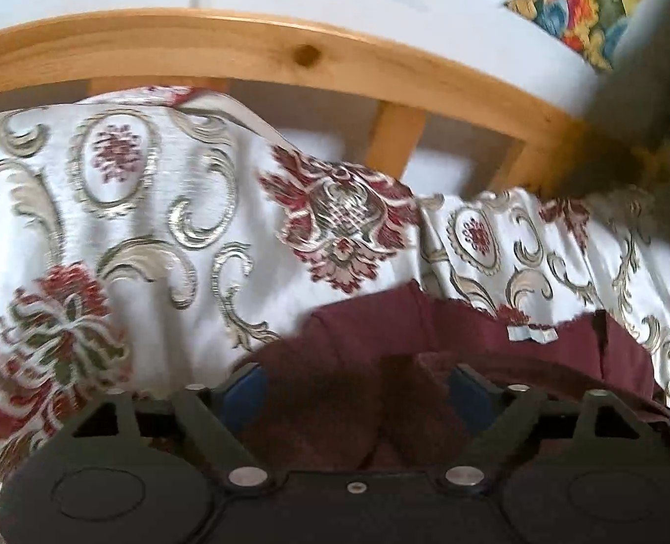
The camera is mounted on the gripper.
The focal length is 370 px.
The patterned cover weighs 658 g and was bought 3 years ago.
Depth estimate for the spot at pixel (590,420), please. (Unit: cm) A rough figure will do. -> 7
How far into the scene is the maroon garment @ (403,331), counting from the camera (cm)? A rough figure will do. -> 25
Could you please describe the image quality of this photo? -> Slightly blurry and grainy
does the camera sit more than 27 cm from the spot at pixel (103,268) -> Nope
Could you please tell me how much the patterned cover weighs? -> 658 g
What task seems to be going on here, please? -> Possibly picking up or folding clothing
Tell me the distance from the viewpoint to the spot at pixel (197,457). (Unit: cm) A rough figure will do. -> 7
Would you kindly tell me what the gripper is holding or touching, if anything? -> The gripper's jaws are apart and don't appear to be holding anything, though they are over or close to the dark red fabric.
